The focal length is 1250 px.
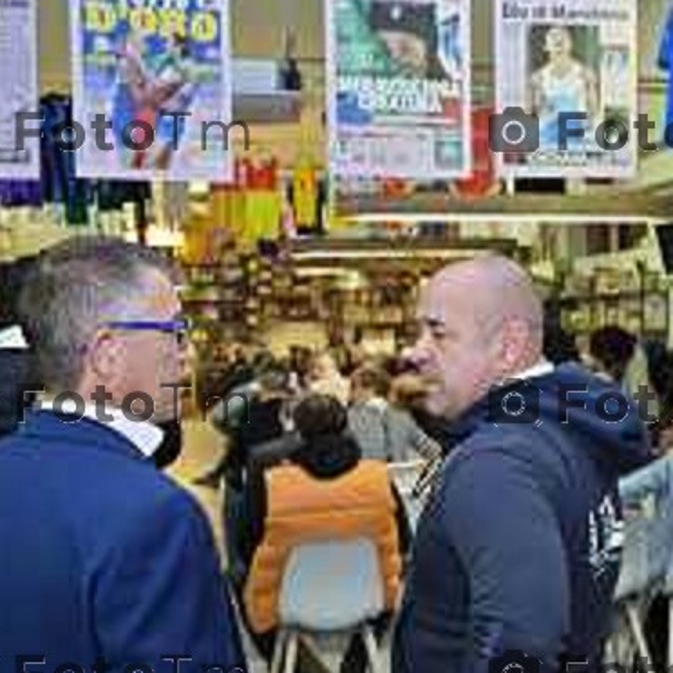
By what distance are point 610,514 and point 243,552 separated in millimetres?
3433

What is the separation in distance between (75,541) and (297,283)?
60.3ft

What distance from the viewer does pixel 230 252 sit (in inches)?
679

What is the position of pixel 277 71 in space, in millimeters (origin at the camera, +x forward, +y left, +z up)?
(6480, 298, 1355)

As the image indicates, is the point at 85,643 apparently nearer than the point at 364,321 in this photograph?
Yes

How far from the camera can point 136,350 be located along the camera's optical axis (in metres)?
1.82

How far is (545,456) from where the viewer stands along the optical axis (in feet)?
6.21

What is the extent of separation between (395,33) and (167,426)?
9.18 feet

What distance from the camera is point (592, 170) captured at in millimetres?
4813

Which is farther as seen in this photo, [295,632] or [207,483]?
[207,483]

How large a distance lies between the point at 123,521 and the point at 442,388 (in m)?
0.63

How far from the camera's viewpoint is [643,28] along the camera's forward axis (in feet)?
26.6

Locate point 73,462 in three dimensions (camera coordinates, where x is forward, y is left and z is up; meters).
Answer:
(1.72, 0.36, -0.17)

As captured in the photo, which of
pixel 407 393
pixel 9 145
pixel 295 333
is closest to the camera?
pixel 9 145

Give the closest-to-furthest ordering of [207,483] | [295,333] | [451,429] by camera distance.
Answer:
[451,429] < [207,483] < [295,333]

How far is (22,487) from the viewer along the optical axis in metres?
1.73

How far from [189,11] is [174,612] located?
329cm

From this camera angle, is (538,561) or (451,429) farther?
(451,429)

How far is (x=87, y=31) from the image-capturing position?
4.50m

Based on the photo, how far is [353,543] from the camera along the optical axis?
4.83 m

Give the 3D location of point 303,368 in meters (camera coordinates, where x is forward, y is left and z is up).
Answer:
(11.42, 0.30, -0.29)

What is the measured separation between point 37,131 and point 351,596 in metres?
2.11

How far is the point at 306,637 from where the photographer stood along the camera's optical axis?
18.3ft
